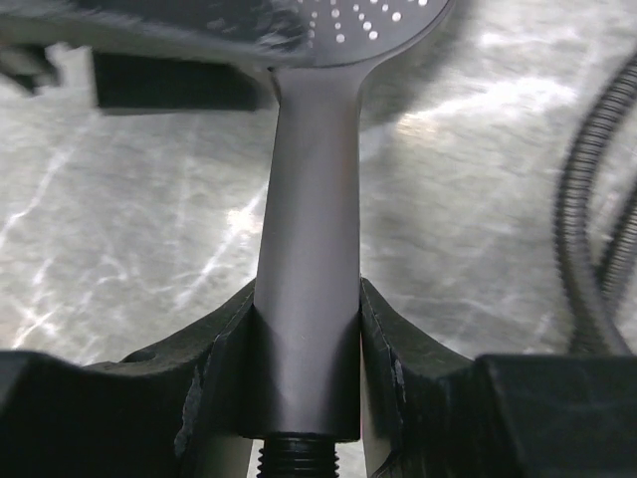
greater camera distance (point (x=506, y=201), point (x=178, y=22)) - point (x=506, y=201)
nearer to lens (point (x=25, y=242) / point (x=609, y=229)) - point (x=609, y=229)
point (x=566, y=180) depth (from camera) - 172 mm
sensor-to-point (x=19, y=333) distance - 303 mm
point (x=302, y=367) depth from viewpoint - 103 mm
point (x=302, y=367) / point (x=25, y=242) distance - 288 mm
